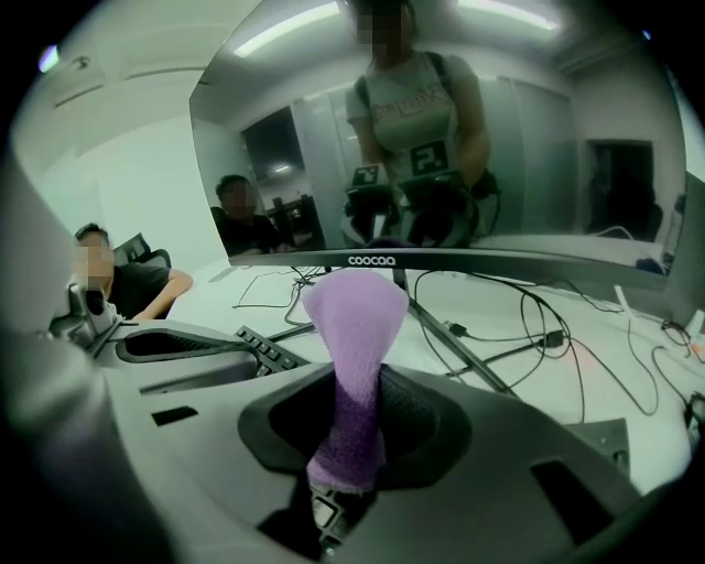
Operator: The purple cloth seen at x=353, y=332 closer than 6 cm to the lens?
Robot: No
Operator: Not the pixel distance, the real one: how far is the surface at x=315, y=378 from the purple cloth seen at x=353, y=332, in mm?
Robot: Going straight from the surface at x=315, y=378 to the purple cloth seen at x=353, y=332 covers 34 mm.
